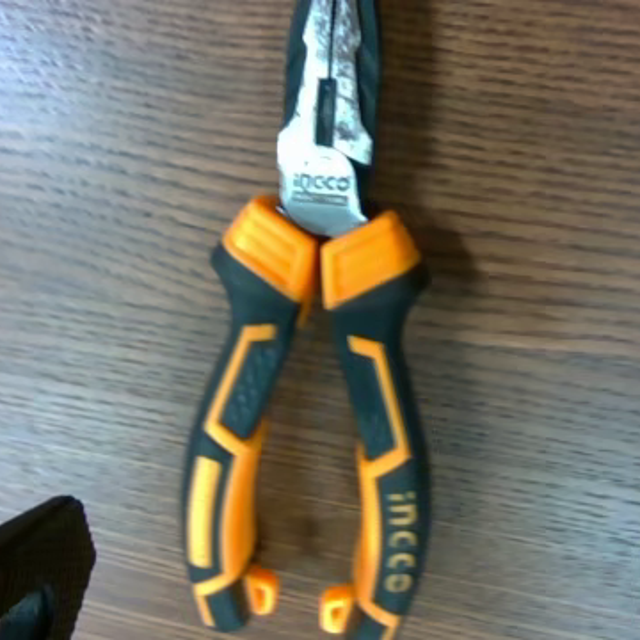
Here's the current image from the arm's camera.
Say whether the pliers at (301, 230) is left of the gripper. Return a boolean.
true
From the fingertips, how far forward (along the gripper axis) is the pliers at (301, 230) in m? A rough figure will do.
Around 0.03 metres to go.
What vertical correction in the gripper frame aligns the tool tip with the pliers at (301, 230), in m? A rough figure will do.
The gripper should go 0.04 metres up.
